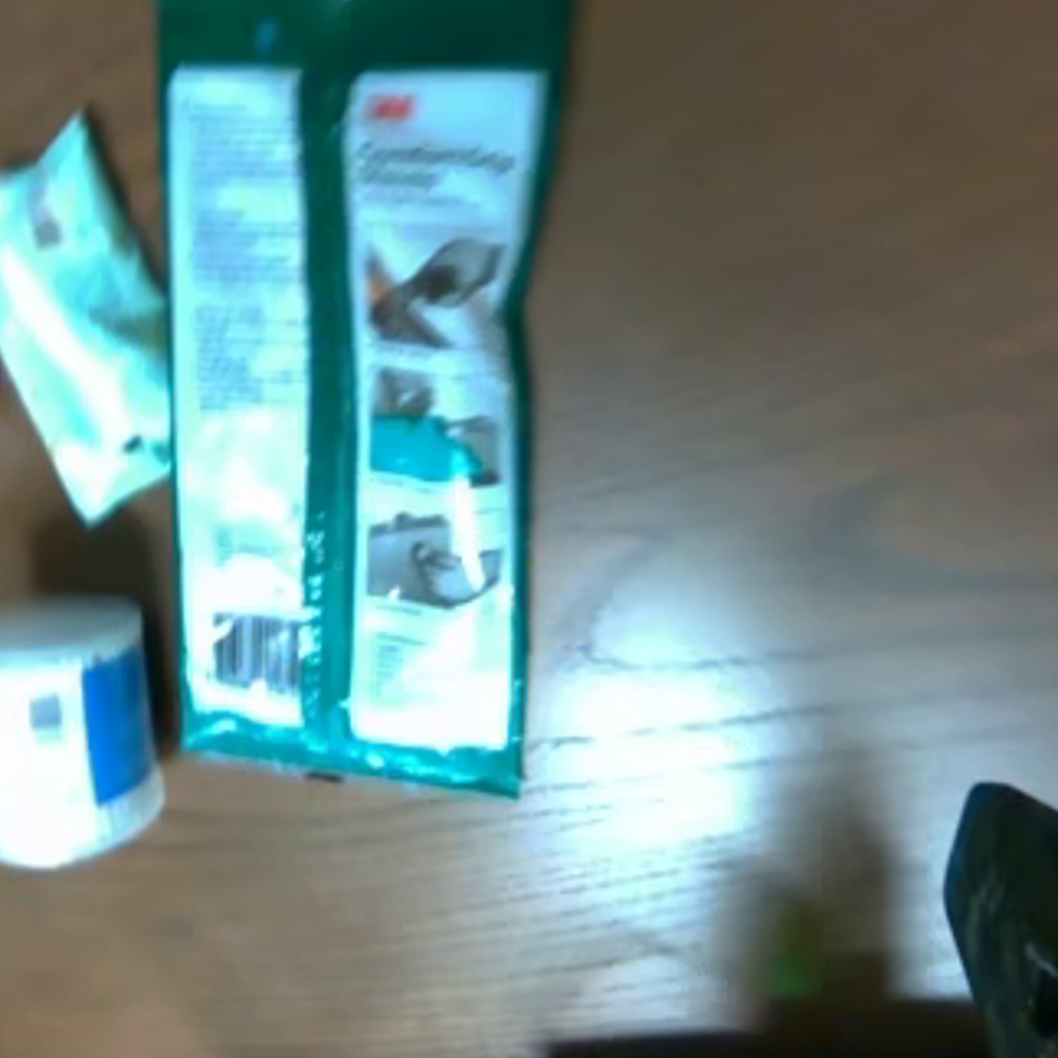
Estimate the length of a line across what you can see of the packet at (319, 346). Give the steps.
True span ≈ 12.4 cm
Opposite edges: (177, 337), (517, 360)
Span in pixels = √((517 − 177)² + (360 − 337)²) = 341 px
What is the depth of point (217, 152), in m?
0.371
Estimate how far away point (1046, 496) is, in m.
0.316
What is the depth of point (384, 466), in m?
0.371
